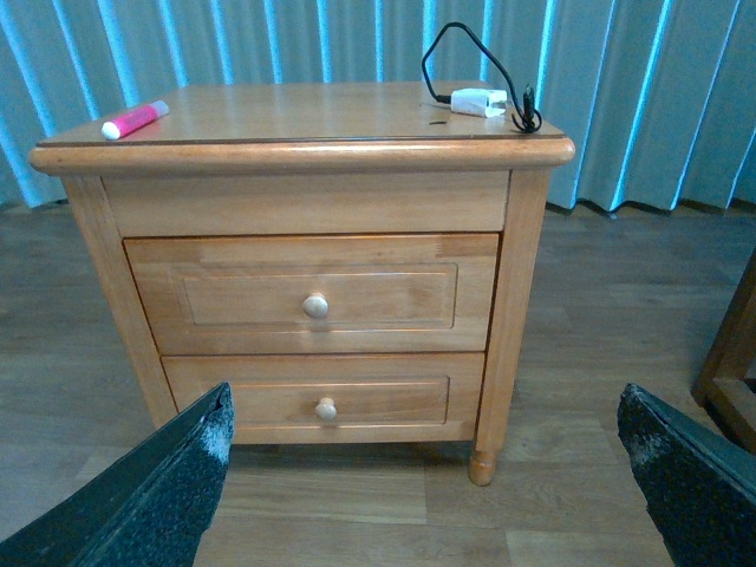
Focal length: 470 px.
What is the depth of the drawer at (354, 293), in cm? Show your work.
Actual size ~ 36.5 cm
Endpoints: (140, 297), (490, 292)
Size in the image = sqrt((490 - 140)**2 + (297 - 292)**2) = 350 px
Depth = focal length * actual size / size in the image = 470 * 36.5 / 350 = 49.0 cm
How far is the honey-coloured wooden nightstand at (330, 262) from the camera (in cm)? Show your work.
Actual size ~ 45.1 cm
Endpoints: (77, 219), (527, 297)
Size in the image = sqrt((527 - 77)**2 + (297 - 219)**2) = 457 px
Depth = focal length * actual size / size in the image = 470 * 45.1 / 457 = 46.4 cm
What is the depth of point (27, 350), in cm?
94.5
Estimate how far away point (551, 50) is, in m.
1.28
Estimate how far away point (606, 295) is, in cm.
108.0
